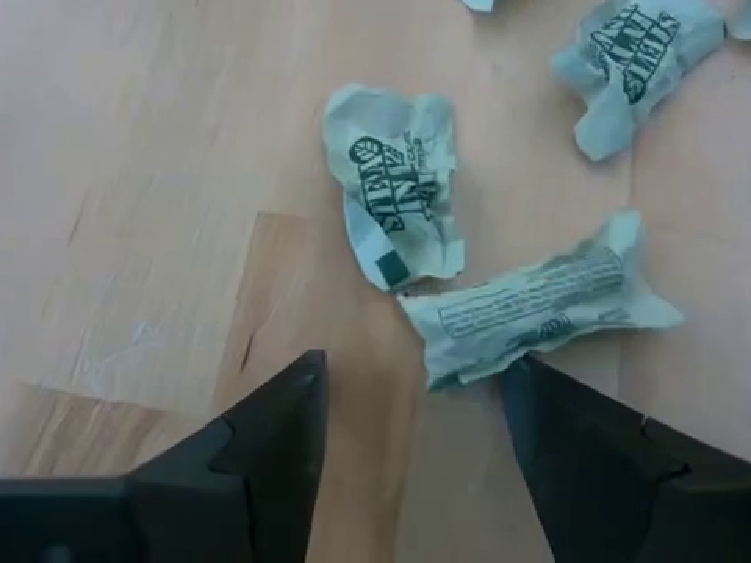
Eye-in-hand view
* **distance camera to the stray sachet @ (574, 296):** 11 cm.
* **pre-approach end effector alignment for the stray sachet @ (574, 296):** 3 cm to the right, 2 cm up.
